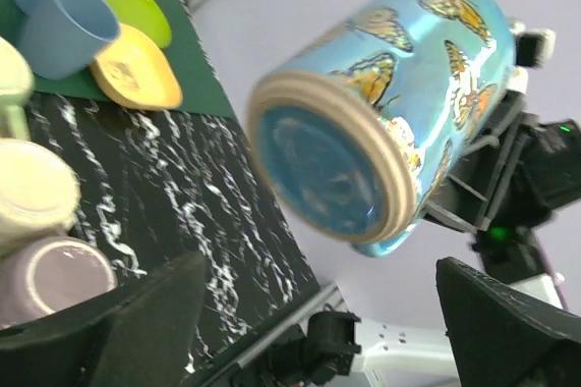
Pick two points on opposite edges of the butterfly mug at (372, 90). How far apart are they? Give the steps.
True size ≈ 7.9 cm
Edge pixels: (307, 46), (462, 151)
Size in pixels = √((462 − 307)² + (151 − 46)²) = 187 px
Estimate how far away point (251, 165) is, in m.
0.81
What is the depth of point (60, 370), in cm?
6.7
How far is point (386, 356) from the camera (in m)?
0.54
